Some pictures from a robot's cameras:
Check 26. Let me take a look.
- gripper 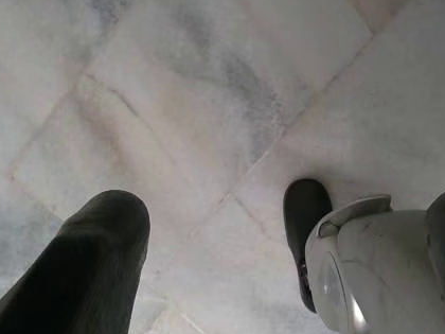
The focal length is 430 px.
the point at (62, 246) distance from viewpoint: 7.5 centimeters
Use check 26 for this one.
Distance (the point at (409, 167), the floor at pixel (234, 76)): 26.9 centimeters
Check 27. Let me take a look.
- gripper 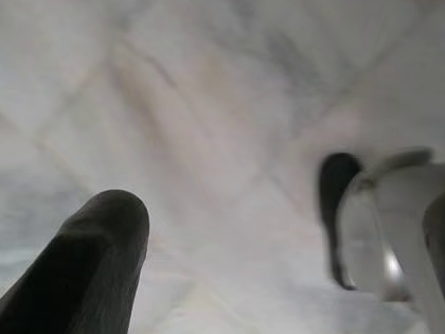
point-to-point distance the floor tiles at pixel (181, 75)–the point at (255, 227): 23.1 centimeters
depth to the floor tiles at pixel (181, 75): 59.8 centimeters
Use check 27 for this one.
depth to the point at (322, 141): 58.1 centimeters
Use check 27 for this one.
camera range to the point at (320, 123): 58.0 centimeters
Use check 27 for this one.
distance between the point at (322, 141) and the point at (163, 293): 31.3 centimeters
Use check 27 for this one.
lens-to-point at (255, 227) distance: 60.2 centimeters
